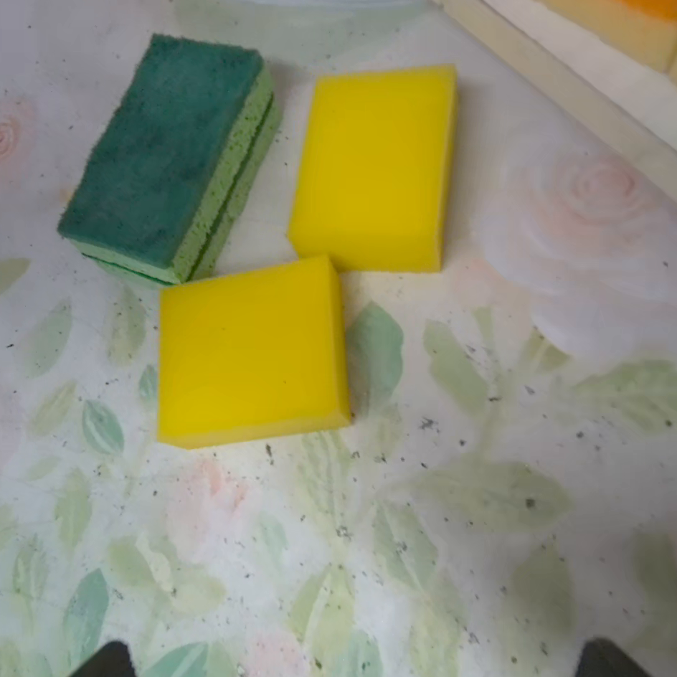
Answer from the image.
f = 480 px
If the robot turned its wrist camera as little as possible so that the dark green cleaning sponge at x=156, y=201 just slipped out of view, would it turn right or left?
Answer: Right.
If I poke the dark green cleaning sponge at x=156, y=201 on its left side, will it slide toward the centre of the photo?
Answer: Yes.
